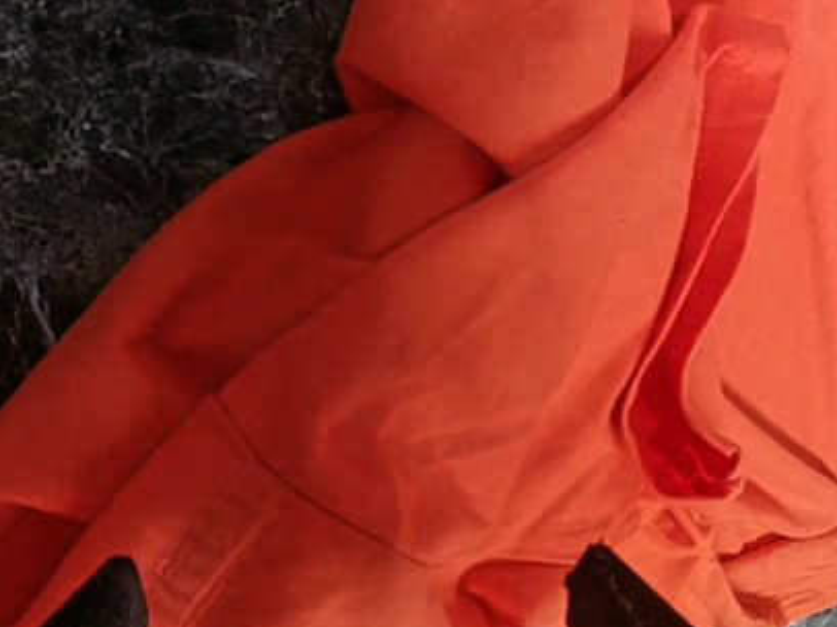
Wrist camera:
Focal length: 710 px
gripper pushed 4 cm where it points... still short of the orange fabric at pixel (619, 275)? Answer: yep
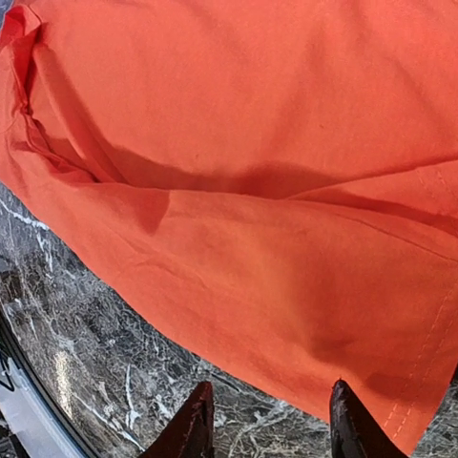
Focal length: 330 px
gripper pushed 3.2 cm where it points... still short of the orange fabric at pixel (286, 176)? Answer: yep
